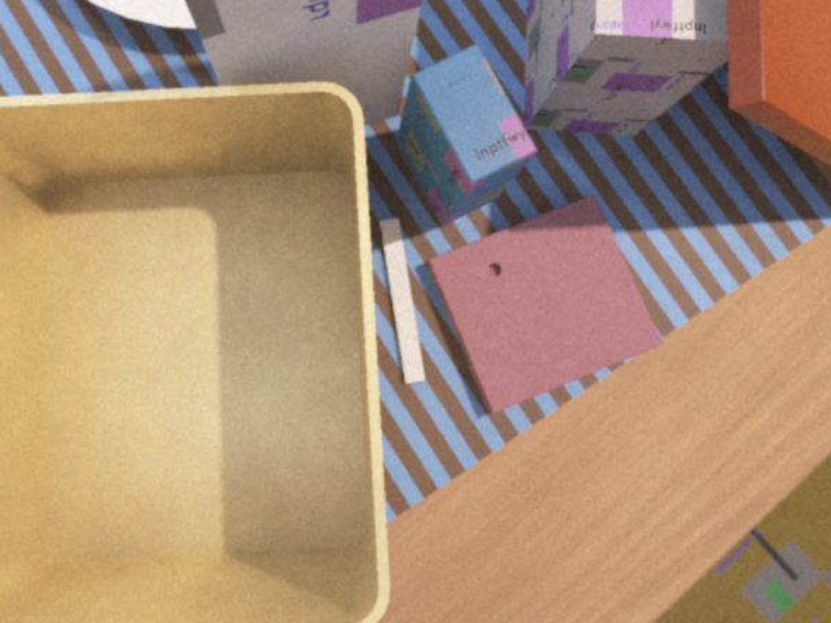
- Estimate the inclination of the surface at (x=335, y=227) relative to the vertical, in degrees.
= 90
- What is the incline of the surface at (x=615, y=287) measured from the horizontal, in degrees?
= 0
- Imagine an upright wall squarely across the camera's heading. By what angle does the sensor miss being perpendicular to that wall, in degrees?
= 7
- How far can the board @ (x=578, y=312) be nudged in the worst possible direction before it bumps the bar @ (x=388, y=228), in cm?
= 1
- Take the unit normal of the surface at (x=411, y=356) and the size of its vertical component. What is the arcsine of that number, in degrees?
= 89
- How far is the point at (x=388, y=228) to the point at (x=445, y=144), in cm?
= 8
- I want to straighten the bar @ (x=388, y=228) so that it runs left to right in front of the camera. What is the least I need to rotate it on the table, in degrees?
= 81
